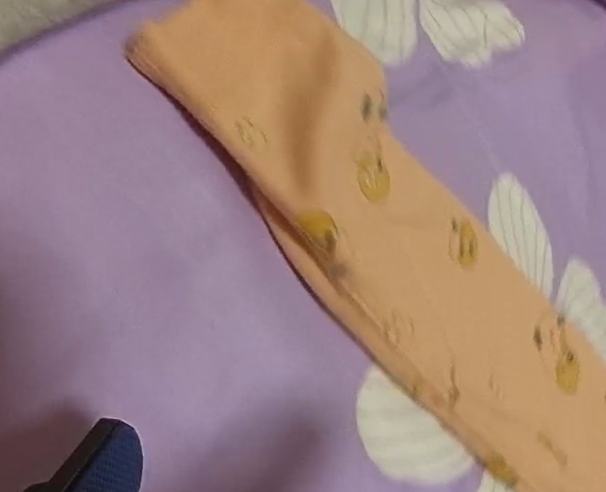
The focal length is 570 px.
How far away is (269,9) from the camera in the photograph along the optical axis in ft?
0.693

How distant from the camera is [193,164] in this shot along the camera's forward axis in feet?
0.608

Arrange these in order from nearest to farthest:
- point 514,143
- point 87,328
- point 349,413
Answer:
1. point 87,328
2. point 349,413
3. point 514,143

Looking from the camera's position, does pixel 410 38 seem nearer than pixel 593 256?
Yes

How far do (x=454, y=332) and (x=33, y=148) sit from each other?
0.181 m

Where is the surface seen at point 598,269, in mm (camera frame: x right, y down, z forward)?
(219, 17, 382)

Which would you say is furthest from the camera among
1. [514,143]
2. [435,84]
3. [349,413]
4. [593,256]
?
[593,256]

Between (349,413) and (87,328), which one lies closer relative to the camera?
(87,328)

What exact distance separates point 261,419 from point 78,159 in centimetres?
9.6

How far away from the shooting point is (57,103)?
6.25 inches

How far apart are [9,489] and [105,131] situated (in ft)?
0.350

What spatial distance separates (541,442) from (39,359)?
23.0 centimetres

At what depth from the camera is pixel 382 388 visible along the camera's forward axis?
0.204 metres

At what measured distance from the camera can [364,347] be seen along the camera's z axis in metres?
0.206

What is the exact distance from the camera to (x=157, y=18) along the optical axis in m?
0.194

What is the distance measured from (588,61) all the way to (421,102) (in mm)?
205

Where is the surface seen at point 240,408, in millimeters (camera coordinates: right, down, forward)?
(-20, 49, 165)

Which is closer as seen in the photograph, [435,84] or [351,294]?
[351,294]

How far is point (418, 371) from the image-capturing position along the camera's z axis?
0.684 feet

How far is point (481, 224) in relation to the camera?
293mm

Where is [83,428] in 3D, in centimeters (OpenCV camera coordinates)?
(-5.8, 4.6, 13.4)

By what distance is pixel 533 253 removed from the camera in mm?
322

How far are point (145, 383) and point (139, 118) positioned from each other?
8.3 centimetres
